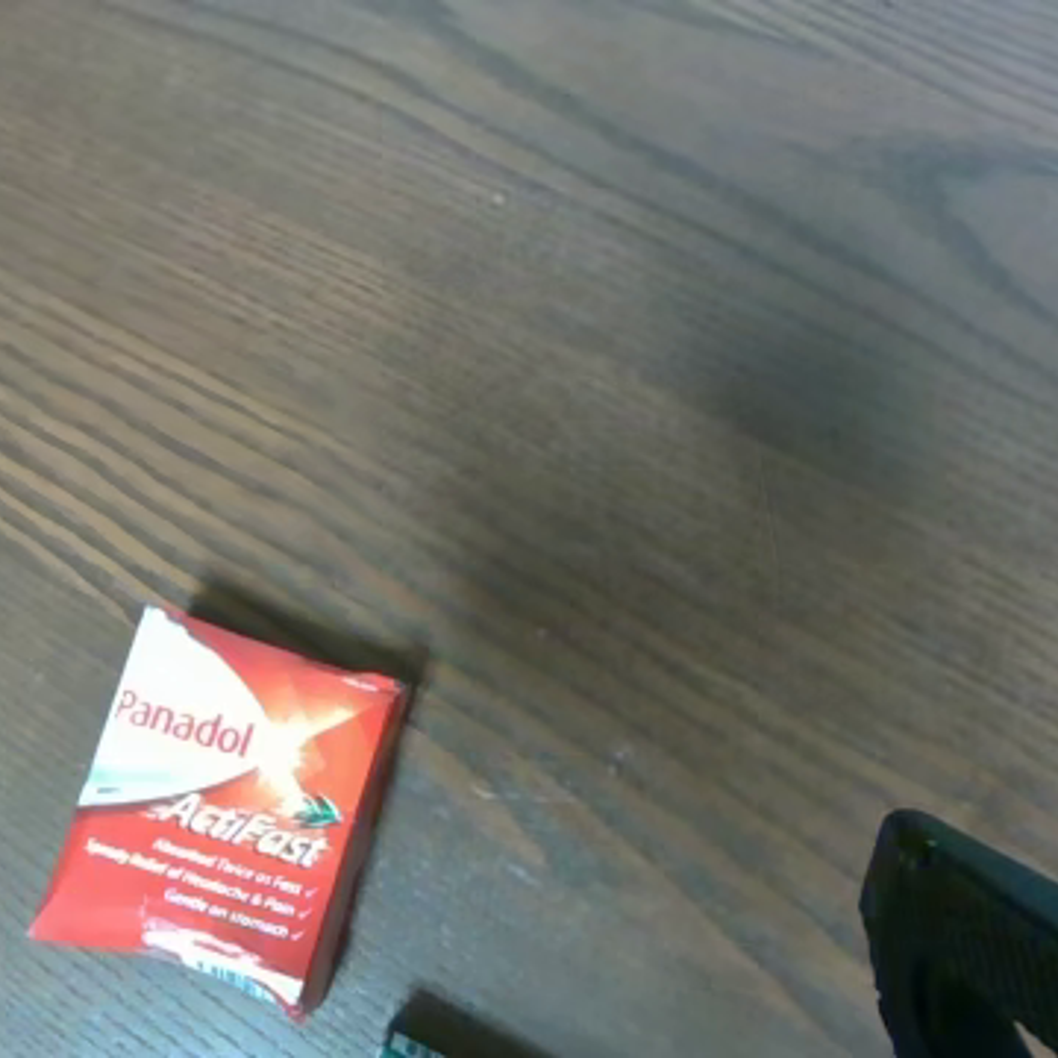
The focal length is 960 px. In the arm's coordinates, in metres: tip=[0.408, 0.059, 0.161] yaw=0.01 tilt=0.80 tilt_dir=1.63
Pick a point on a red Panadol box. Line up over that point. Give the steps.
Red Panadol box: pixel (210, 865)
Where the gripper would land: (415, 871)
Offset right in the picture ≈ -0.048 m
Offset up in the picture ≈ 0.001 m
Picture right, in the arm's axes = (cos(yaw), sin(yaw)) = (cos(0.01), sin(0.01)) = (1.000, 0.010)
Picture up, in the arm's axes = (-sin(yaw), cos(yaw)) = (-0.010, 1.000)
Move = offset right × picture right + offset up × picture up = -0.048 × (1.000, 0.010) + 0.001 × (-0.010, 1.000) = (-0.048, 0.001) m
Target = tip + move = (0.408, 0.059) + (-0.048, 0.001) = (0.360, 0.060) m
Length of the move = √((-0.048)² + 0.001²) = 0.048 m
Lined up already (within 0.02 m)? 0.048 ≥ 0.02, so no
